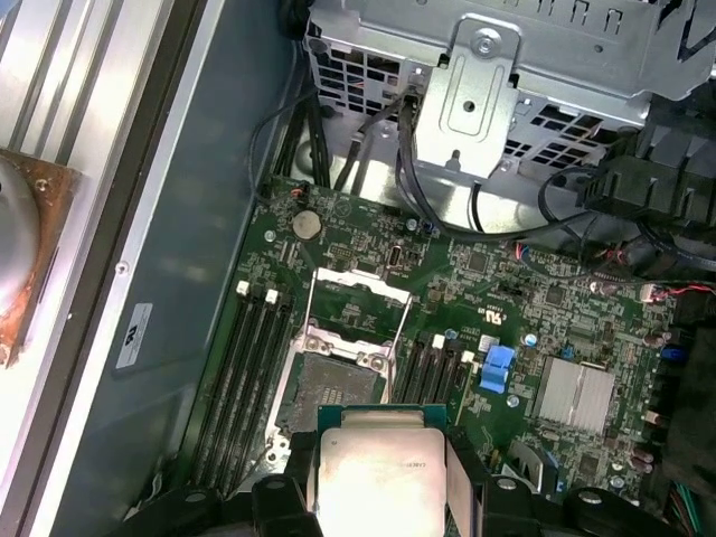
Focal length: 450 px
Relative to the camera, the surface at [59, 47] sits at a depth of 0.348 meters.
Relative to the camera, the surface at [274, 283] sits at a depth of 0.312 meters.
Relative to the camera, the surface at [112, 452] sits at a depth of 0.214 meters.
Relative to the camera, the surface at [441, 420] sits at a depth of 0.158 meters.
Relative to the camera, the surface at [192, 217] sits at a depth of 0.216 meters.
